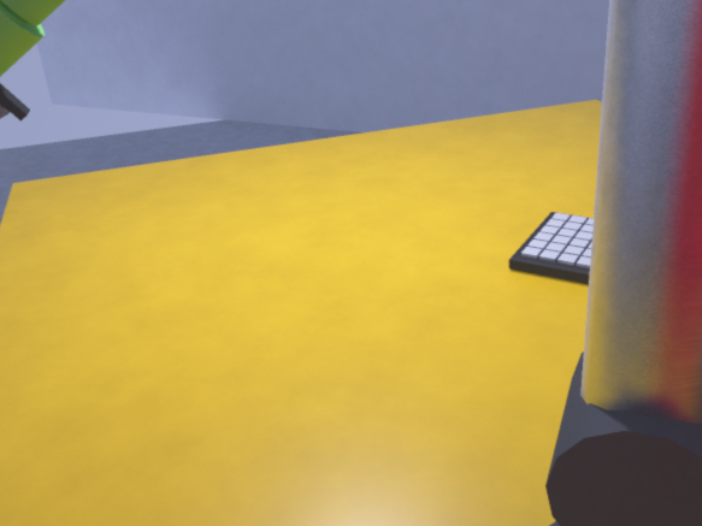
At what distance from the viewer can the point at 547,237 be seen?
798 mm

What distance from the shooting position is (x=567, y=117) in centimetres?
123.3

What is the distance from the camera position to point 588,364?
0.335 metres

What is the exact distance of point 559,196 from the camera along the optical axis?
0.940 m

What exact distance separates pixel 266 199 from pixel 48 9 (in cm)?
53.1

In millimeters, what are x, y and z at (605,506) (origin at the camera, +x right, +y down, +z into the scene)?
(110, 106, 329)

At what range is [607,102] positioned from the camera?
11.17 inches

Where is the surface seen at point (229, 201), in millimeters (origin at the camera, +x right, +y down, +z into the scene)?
(-154, -78, 1000)

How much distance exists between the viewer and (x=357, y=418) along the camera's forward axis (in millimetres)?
585

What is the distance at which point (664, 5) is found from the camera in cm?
24.7

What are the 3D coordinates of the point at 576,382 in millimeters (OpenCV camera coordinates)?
(110, 58, 372)

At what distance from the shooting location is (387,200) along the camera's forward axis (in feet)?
3.175

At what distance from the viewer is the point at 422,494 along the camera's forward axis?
0.508 m
